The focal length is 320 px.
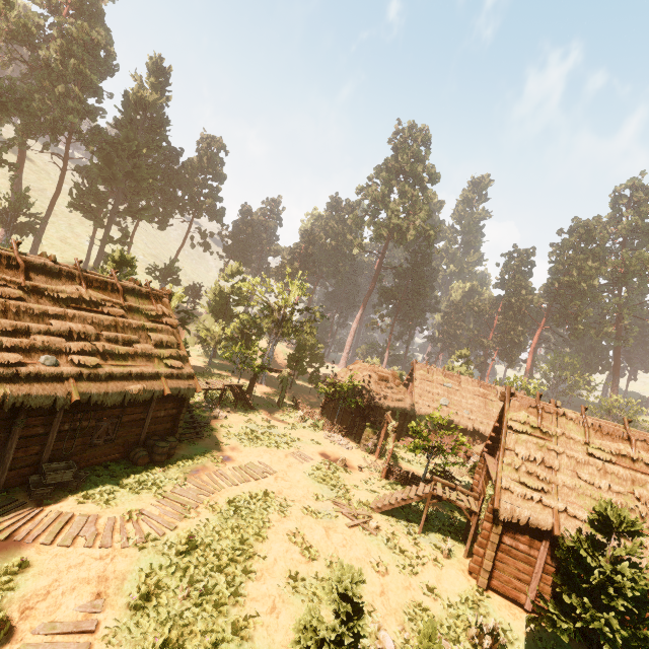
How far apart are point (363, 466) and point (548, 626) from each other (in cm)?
1228

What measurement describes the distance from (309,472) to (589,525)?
1285cm

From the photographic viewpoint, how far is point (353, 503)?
17.0 metres

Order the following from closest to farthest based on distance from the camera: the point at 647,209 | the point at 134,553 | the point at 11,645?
1. the point at 11,645
2. the point at 134,553
3. the point at 647,209

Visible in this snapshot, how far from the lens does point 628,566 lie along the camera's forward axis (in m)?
10.5

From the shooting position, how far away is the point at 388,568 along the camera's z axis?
13.2m

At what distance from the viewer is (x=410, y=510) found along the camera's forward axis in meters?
17.6

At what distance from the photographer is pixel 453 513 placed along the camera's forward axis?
19.1 m

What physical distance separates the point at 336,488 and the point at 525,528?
901cm

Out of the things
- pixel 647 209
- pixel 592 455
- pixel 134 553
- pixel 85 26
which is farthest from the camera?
pixel 647 209

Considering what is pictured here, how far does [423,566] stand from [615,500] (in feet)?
26.6

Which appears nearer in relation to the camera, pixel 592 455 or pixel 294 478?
pixel 592 455

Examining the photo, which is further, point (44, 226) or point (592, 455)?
point (44, 226)

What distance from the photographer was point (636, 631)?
31.6 ft

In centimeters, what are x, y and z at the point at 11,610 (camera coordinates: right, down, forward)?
(-735, 673, 762)

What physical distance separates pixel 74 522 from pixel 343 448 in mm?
17705

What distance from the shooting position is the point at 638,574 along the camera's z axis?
957cm

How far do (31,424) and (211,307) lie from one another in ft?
111

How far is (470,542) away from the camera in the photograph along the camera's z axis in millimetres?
14906

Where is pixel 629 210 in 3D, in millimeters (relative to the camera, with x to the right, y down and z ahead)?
(61274, -22939, 65250)

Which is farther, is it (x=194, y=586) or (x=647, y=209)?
(x=647, y=209)

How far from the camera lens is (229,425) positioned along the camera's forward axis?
22203 millimetres

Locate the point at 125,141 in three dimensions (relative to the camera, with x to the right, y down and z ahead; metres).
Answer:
(-26.62, -24.45, 43.34)
